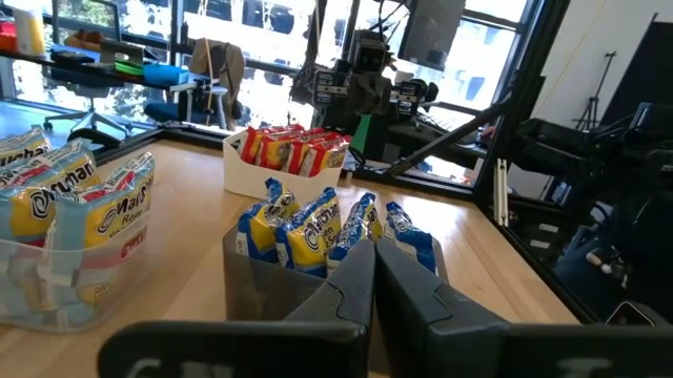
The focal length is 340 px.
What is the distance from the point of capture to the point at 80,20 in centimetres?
278.5

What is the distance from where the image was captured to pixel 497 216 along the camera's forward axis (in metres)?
0.698

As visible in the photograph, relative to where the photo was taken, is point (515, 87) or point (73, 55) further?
point (73, 55)

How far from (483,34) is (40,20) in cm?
346.6

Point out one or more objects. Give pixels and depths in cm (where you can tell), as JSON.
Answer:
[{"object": "dark grey tray", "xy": [252, 284], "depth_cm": 27.3}, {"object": "clear tub", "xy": [43, 289]}]

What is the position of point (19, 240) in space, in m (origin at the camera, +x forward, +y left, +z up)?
(0.239, 0.227, -0.034)

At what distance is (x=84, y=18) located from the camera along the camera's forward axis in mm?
2781

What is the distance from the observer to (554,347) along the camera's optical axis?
0.114ft

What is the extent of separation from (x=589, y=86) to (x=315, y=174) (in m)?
3.726

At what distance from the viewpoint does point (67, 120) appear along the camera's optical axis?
2.923 meters

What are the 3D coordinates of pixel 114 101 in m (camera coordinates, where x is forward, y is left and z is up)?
(2.896, 1.936, 0.786)

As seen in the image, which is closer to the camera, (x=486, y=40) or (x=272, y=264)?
(x=272, y=264)

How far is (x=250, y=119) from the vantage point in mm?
3283

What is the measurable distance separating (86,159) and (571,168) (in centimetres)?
88.3

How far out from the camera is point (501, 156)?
2.428ft

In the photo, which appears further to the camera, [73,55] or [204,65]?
[204,65]

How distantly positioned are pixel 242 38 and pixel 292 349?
352.1 cm

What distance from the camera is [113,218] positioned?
0.259 m
